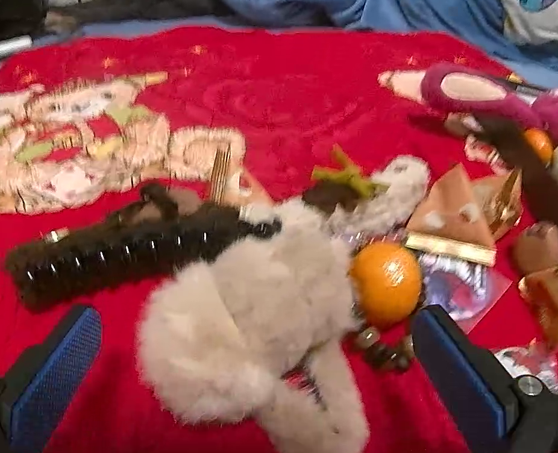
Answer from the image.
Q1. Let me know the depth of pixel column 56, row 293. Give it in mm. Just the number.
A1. 151

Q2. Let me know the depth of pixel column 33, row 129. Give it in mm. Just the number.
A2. 289

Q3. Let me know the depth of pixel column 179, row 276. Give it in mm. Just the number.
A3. 121

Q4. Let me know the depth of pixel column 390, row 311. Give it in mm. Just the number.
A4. 157

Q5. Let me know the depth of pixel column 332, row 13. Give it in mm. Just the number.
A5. 692

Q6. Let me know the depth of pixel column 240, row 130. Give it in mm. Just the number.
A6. 314

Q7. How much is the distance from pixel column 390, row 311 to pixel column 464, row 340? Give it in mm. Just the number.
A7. 71

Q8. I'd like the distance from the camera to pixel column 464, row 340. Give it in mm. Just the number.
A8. 87

